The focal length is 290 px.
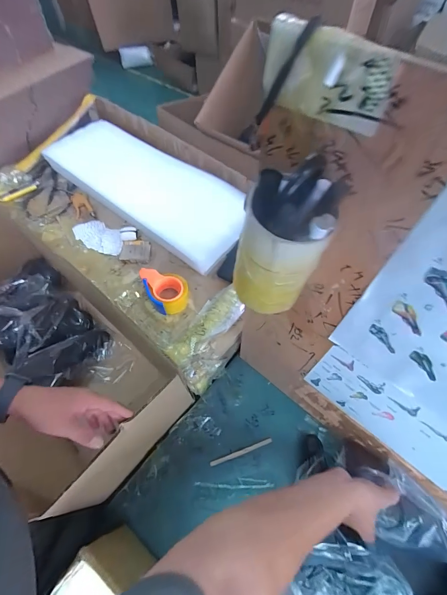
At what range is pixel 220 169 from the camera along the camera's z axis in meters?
0.923

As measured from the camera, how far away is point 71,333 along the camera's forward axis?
0.892 meters

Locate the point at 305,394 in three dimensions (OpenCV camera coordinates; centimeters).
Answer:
(18.7, 22.0, 65.5)

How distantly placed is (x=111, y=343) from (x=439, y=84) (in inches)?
37.20

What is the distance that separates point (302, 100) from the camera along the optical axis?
0.744 ft

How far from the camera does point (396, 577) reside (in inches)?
21.17

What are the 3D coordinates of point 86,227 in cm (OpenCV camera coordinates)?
(-44.8, -22.9, 93.9)

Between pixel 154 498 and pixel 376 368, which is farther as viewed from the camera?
pixel 154 498

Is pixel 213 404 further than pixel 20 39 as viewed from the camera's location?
No

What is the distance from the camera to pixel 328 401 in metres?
0.596

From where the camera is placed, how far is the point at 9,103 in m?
1.028

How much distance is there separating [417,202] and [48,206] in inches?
43.85

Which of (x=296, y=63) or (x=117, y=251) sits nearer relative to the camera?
(x=296, y=63)

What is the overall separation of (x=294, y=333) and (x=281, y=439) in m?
0.351

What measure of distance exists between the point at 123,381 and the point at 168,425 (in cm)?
25.0

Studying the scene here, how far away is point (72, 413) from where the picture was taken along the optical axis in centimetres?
43.8

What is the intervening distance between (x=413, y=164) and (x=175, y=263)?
2.366 feet

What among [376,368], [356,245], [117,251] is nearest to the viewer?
[356,245]

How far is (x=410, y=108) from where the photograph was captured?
0.612 feet

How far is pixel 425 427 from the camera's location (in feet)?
1.360

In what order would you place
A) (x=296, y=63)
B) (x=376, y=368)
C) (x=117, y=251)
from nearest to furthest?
(x=296, y=63) → (x=376, y=368) → (x=117, y=251)

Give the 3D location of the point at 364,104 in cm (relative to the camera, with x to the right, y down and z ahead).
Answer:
(9.9, -13.6, 20.2)

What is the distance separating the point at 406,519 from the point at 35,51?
6.012ft
